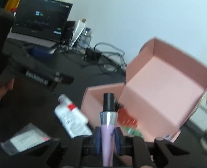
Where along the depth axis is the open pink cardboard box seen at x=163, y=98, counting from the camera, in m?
about 0.275 meters
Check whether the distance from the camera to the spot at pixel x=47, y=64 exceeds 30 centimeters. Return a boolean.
true
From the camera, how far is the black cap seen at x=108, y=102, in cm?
about 14.5 centimeters
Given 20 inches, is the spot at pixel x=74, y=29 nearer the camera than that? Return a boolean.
false
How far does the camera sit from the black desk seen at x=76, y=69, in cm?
about 45.6 centimeters
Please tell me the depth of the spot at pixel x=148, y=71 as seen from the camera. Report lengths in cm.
about 31.8 centimeters
